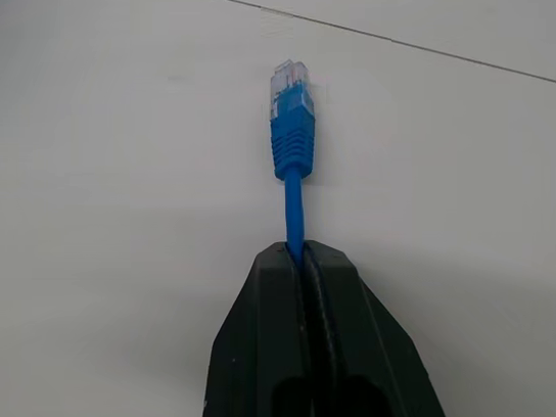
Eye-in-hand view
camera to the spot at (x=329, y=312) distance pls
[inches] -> Estimated at 2.6 inches.
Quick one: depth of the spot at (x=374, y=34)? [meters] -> Close to 0.155 meters.
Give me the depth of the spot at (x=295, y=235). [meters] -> The camera is 0.092 meters from the spot at (x=295, y=235).
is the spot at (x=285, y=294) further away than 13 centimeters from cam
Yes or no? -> No
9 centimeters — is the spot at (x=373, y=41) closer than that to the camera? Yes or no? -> No
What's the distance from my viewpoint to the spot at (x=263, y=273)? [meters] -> Roughly 0.074 meters.
